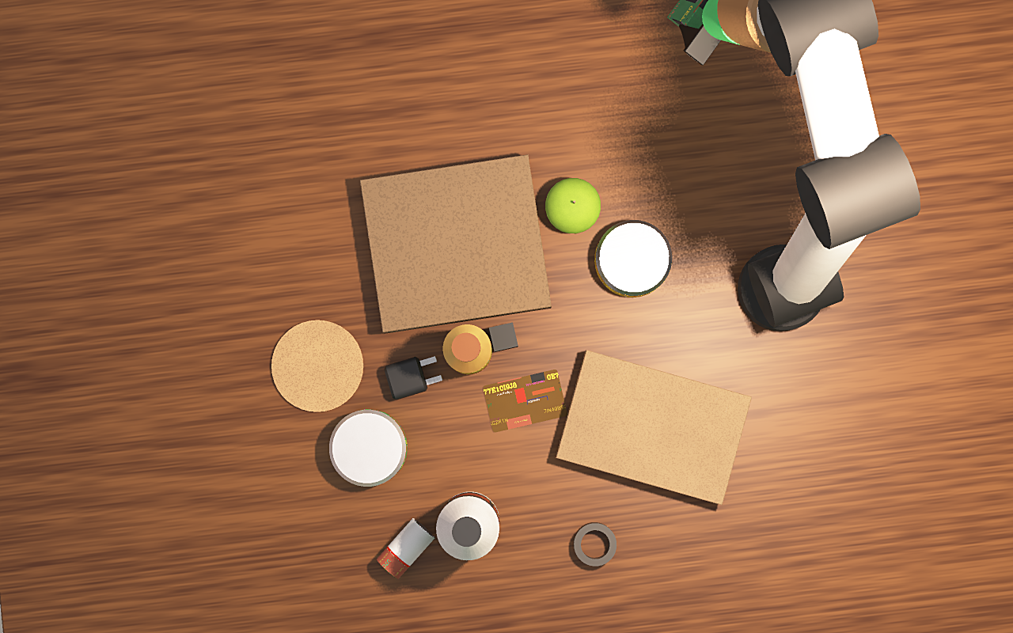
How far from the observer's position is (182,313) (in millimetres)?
1926

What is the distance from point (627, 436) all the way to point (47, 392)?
2.137 ft

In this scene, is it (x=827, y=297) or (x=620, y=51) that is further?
(x=620, y=51)

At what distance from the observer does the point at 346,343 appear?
1.920 m

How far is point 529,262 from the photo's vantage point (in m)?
1.894

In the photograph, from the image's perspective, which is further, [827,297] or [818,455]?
[818,455]

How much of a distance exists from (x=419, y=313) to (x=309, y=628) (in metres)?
0.373

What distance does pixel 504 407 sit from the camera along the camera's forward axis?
1.920 meters

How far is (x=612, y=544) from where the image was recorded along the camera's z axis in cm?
189.4

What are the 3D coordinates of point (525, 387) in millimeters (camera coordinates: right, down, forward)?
(21, 80, 1921)

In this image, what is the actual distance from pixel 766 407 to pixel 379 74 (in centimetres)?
57.7

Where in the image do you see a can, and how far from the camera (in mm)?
(368,448), 1883 mm

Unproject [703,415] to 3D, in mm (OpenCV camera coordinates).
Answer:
(217, 110, 1887)

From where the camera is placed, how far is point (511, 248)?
1895 mm

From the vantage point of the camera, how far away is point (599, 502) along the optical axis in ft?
6.283

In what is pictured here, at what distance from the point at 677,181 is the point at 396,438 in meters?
0.430

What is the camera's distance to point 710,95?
193.9 cm
